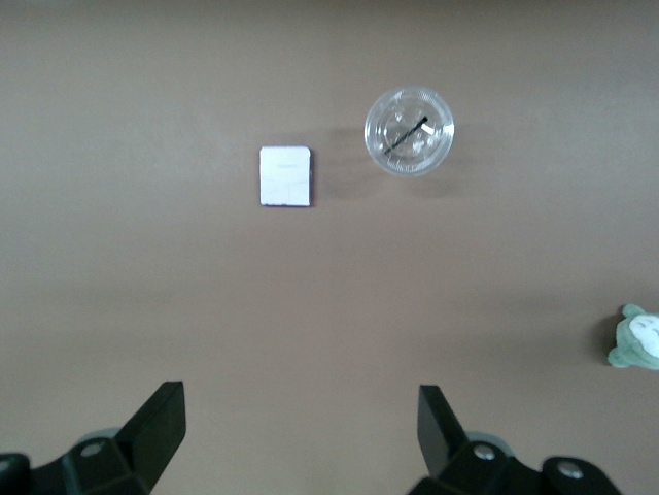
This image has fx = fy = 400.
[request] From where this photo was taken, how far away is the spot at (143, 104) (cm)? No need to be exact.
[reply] Roughly 60 centimeters from the viewpoint.
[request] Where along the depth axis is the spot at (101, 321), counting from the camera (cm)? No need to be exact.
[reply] Somewhere near 66 centimeters.
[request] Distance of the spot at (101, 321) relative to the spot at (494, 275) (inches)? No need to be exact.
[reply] That's roughly 25 inches.
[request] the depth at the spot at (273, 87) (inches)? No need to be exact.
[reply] I'd say 23 inches.
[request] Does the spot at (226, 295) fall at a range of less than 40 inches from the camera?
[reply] yes
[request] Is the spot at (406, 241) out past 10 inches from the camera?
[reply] yes
